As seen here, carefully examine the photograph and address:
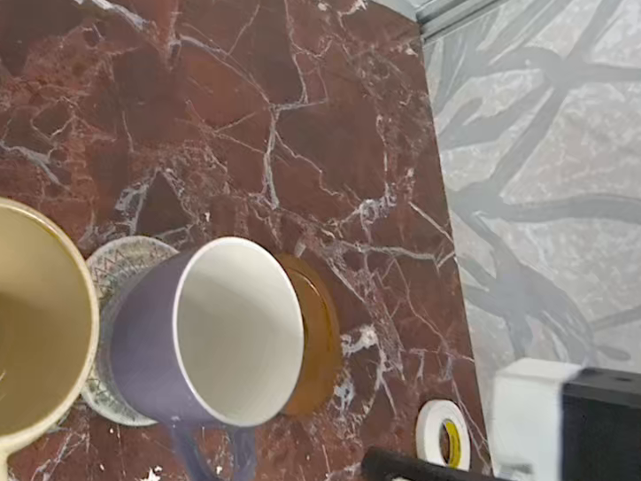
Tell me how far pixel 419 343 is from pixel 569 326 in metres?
0.190

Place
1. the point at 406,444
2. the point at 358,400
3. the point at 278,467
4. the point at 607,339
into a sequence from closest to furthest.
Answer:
the point at 278,467 < the point at 358,400 < the point at 406,444 < the point at 607,339

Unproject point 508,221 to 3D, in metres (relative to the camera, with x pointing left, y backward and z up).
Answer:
(-0.207, -0.717, 0.021)

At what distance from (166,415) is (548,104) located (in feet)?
1.818

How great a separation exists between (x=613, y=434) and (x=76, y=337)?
0.630ft

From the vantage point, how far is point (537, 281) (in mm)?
693

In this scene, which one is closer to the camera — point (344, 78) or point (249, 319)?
point (249, 319)

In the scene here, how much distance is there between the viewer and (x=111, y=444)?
1.070 ft

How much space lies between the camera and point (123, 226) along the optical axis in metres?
0.359

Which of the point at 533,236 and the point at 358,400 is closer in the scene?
the point at 358,400

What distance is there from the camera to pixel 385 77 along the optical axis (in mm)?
635

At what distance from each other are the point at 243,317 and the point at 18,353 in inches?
5.07

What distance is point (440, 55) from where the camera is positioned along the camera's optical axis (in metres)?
0.780

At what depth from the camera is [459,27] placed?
76.5 cm

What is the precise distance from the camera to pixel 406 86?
66.4 cm

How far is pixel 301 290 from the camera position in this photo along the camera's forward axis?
0.456 metres

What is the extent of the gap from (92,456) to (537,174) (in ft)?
1.821

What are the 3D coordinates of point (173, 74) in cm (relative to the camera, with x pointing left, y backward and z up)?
(10.7, -41.5, 11.0)

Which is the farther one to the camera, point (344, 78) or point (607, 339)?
point (607, 339)

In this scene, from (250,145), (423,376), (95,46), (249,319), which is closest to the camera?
(249,319)

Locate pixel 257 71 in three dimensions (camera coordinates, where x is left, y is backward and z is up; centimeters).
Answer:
(5.5, -48.5, 12.9)

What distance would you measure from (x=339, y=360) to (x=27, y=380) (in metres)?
0.273

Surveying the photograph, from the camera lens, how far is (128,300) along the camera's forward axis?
0.300 m
